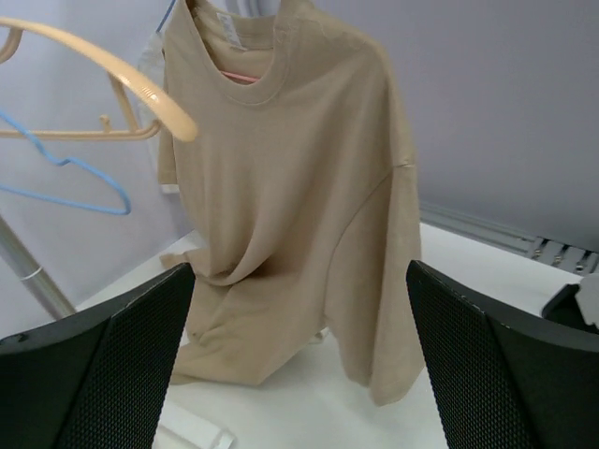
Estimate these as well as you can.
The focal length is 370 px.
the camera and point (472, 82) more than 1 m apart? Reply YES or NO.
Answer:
NO
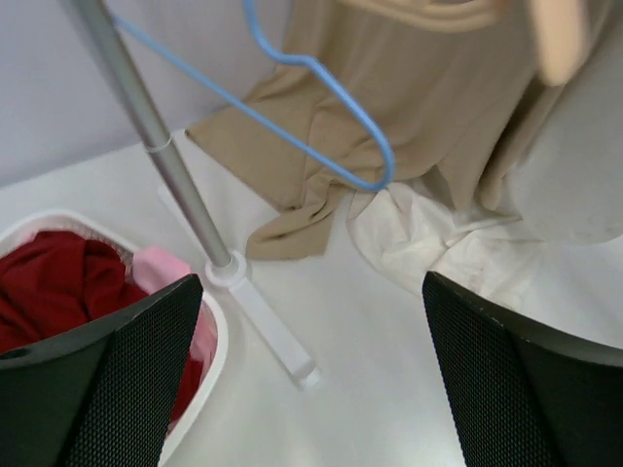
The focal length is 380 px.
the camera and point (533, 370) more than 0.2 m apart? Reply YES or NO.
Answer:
NO
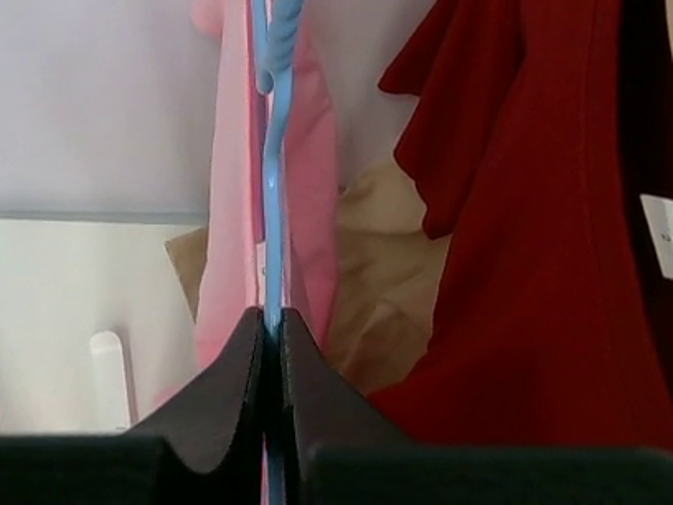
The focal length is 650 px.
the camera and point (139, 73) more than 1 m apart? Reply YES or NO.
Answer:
NO
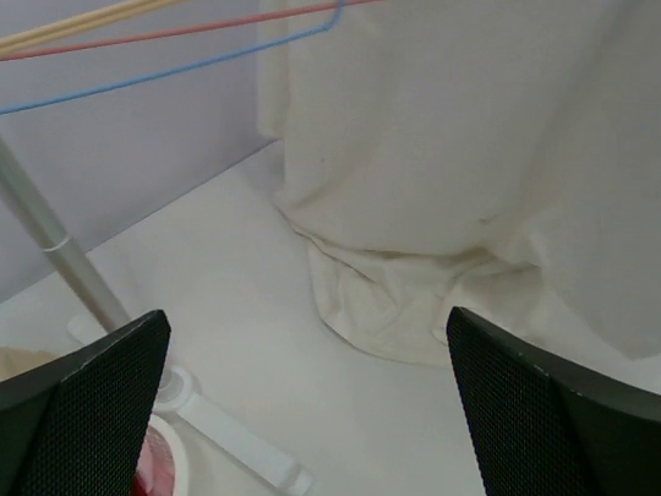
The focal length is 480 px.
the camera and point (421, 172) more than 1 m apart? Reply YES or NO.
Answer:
NO
